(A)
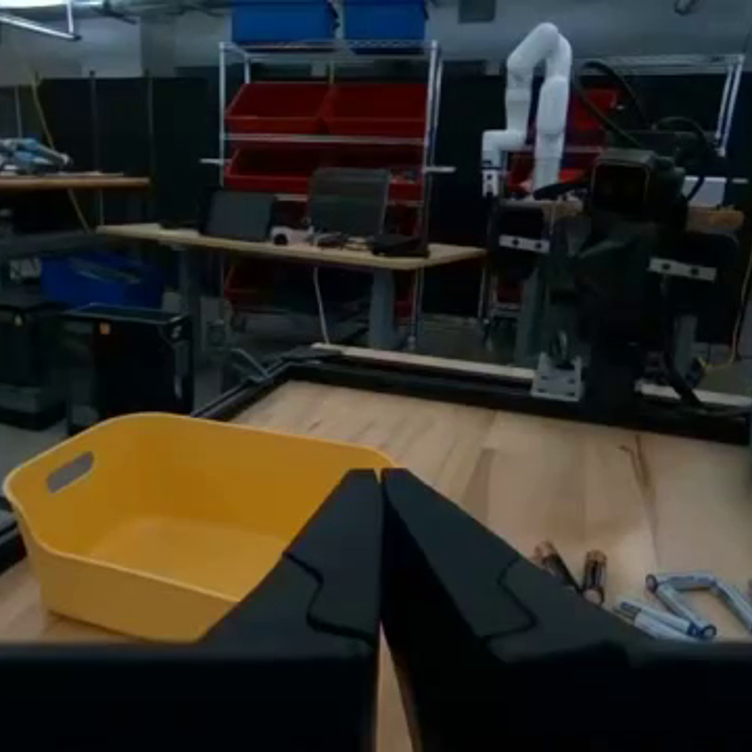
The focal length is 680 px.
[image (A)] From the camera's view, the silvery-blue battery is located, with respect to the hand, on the right.
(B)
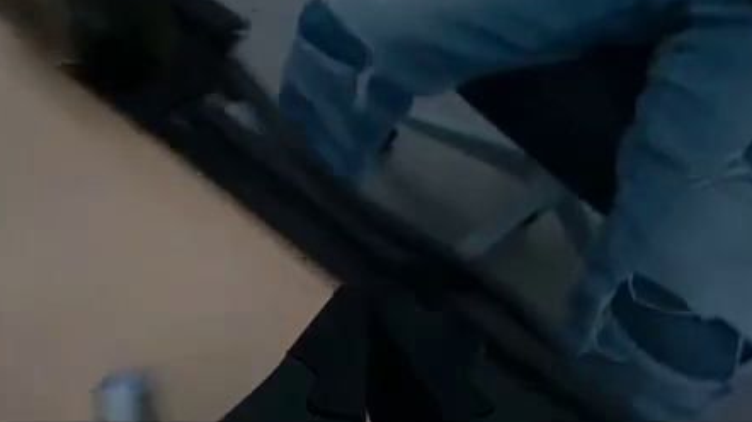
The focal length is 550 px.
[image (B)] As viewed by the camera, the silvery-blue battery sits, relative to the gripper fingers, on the left.
